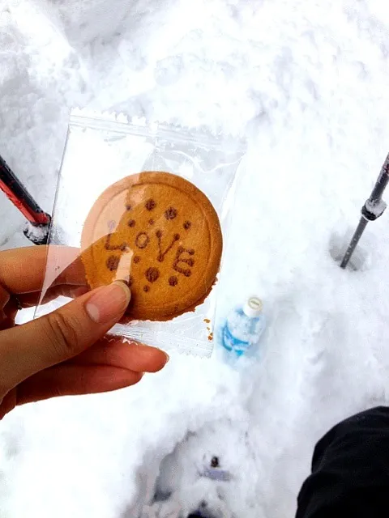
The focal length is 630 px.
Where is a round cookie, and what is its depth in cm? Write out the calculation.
Location: (154, 243)
Edge pixels: (118, 181), (193, 309)
Apparent size = √((193 - 118)² + (309 - 181)²) = 148 px
Physical size ≈ 6.0 cm
Distance from the camera = focal length · physical size / apparent size = 630 · 6.0 / 148 = 25.5 cm
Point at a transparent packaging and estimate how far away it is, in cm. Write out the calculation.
Location: (144, 224)
Edge pixels: (120, 115), (173, 348)
Apparent size = √((173 - 120)² + (348 - 115)²) = 239 px
Physical size ≈ 10.2 cm
Distance from the camera = focal length · physical size / apparent size = 630 · 10.2 / 239 = 26.9 cm
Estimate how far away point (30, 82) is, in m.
0.36
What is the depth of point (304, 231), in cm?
35.3
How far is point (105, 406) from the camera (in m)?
0.33
